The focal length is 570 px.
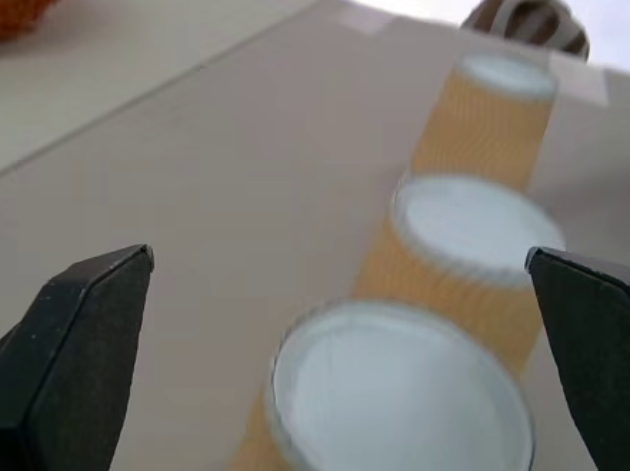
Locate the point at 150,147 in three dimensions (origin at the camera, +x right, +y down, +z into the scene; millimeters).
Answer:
(-94, -50, 319)

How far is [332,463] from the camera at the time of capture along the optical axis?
0.306 feet

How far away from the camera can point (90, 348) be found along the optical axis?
72mm

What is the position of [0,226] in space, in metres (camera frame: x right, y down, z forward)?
(-0.138, -0.004, 0.241)

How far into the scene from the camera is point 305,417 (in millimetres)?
99

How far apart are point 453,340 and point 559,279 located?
0.032 metres

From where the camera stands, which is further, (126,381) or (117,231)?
(117,231)

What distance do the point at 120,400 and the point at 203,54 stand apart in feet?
1.329

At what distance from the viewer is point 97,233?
0.821ft

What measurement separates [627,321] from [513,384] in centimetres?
4.3

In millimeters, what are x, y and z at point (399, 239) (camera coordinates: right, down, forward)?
(23, 1, 156)

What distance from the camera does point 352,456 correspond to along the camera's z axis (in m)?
0.095

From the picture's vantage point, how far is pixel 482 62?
0.286m

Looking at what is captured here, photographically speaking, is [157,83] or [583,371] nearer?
[583,371]

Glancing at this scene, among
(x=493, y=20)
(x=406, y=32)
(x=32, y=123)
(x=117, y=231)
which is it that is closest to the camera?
(x=117, y=231)

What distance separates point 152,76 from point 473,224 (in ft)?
1.007

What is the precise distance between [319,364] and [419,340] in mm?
23

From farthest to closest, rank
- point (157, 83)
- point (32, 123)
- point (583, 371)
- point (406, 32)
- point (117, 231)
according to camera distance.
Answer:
point (406, 32)
point (157, 83)
point (32, 123)
point (117, 231)
point (583, 371)

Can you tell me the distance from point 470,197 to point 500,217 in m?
0.011

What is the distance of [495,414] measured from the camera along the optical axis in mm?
108

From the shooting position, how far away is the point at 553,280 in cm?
9.8

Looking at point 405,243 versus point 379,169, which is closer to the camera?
point 405,243

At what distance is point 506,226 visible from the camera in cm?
16.2
